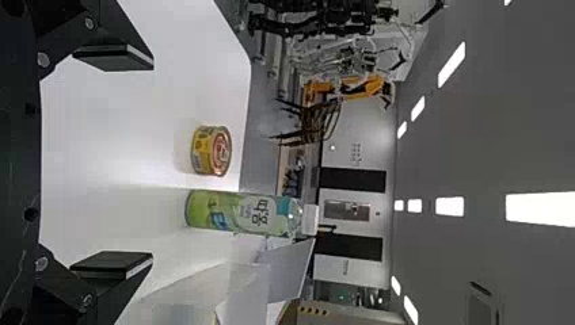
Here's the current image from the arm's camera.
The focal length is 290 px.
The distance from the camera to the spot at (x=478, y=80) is 4.1m.
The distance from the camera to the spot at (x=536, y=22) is 2.9m.
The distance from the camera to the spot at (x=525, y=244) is 2.8m.
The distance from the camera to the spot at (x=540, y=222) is 2.5m.
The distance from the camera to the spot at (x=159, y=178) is 0.3m.
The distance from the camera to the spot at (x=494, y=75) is 3.6m.
